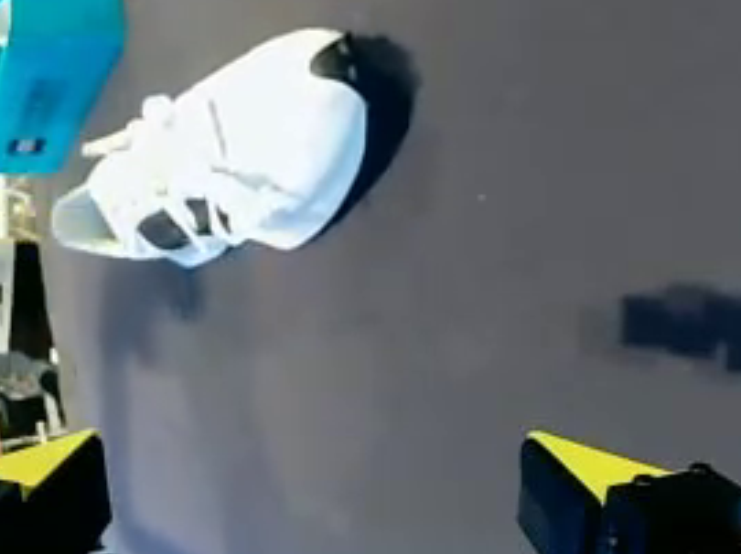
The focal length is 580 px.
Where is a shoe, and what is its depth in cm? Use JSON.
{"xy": [226, 163], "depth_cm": 31.1}
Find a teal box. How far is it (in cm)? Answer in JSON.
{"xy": [37, 86], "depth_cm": 63.0}
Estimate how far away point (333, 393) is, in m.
0.357
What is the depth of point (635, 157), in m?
0.203
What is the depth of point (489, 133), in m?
0.258
